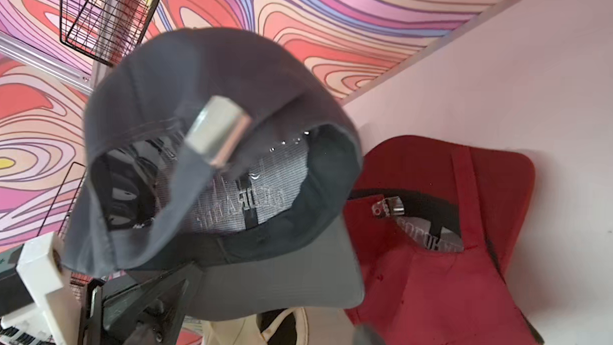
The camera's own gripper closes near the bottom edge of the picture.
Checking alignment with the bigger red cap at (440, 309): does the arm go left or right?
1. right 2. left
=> 1
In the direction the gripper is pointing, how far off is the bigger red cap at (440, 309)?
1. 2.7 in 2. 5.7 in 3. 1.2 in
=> 2
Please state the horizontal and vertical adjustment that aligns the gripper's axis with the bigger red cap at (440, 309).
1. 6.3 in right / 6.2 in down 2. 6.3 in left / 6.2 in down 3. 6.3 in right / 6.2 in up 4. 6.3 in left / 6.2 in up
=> 1
